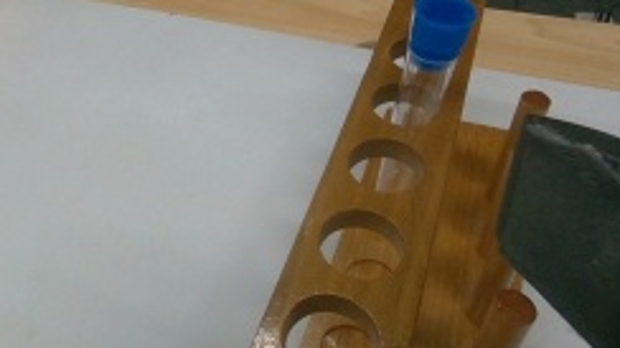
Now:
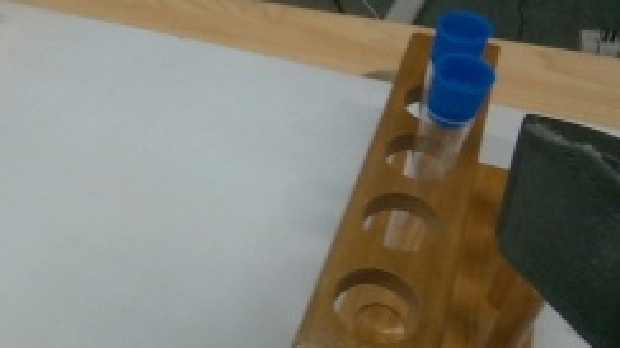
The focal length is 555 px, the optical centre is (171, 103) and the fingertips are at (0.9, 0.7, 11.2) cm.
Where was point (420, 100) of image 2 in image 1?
[404, 50]
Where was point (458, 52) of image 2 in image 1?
out of view
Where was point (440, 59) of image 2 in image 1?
[422, 0]
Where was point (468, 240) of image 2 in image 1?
[456, 193]
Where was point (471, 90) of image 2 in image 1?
[453, 27]
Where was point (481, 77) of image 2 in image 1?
[463, 15]
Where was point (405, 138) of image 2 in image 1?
[390, 87]
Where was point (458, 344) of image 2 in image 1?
[447, 295]
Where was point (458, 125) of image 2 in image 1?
[441, 66]
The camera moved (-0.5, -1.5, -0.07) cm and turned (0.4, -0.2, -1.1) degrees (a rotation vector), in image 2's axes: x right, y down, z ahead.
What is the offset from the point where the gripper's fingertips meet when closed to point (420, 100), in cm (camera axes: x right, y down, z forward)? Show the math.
Same point in image 1: (404, 50)
Lens distortion: small
Corrected for the turn = (404, 50) rotated by (-0.4, 0.2, 1.1) degrees = (407, 58)
Shift in y = 58 − 100 = -42 px
Pixels from centre = 58 − 103 = -45 px
Depth = (focal length × move down − pixels from centre × move ahead) / shift = (555 × (-1.5) − (-45) × (-0.07)) / (-42) = (-832.5 − 3.15) / (-42) = -835.65 / (-42) = 19.9 cm
Right of the camera = (x − centre x) × depth / focal length = (420 − 171) × 19.9 / 555 = 8.9 cm
Down from the camera = (y − centre y) × depth / focal length = (100 − 103) × 19.9 / 555 = -0.1 cm
Offset = (right, down, depth) − fingertips = (8.9, -0.1, 19.9) − (0.9, 0.7, 11.2) = (8.0, -0.8, 8.7) cm
Between the fingers? no
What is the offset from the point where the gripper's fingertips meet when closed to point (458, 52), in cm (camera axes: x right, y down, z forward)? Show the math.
Same point in image 1: out of view, so can't triangulate
Depth ≈ 17.3 cm
Right of the camera = (x − centre x) × depth / focal length = (458 − 171) × 17.3 / 555 = 8.9 cm
Down from the camera = (y − centre y) × depth / focal length = (52 − 103) × 17.3 / 555 = -1.6 cm
Offset = (right, down, depth) − fingertips = (8.9, -1.6, 17.3) − (0.9, 0.7, 11.2) = (8.0, -2.3, 6.1) cm
Between the fingers? no
